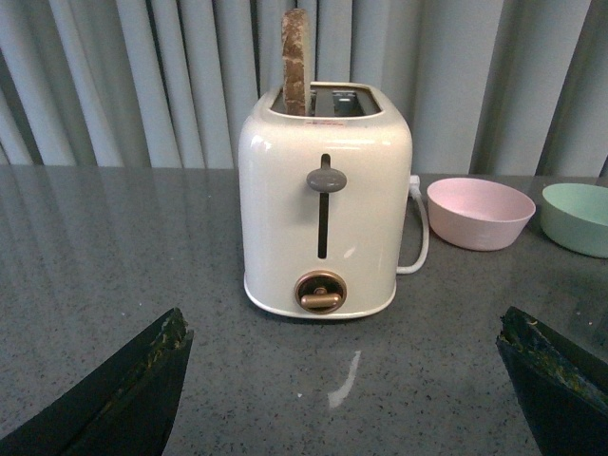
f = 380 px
Exercise: find the lateral displacement from the fingertips to the green bowl at (568, 227).
(a) left by 28.2cm
(b) right by 28.2cm
Answer: b
Does the hand's line of travel pass the toaster at (324, 176) at a distance of 3.3cm or less?
(a) Yes
(b) No
Answer: a
Is the green bowl at (568, 227) still farther away than 15cm along the line the tool tip is pointing?
(a) No
(b) Yes
Answer: b
Would a 10cm advance of the TCP along its approach vector fall short of the toaster at (324, 176)?
(a) Yes
(b) No
Answer: a
